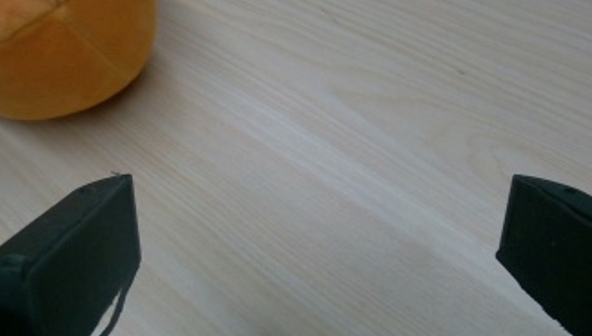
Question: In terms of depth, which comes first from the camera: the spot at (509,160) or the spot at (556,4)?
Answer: the spot at (509,160)

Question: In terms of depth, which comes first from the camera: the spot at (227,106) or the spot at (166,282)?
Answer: the spot at (166,282)

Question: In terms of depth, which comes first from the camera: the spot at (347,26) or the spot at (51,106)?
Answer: the spot at (51,106)

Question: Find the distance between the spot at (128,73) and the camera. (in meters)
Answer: 0.192 m

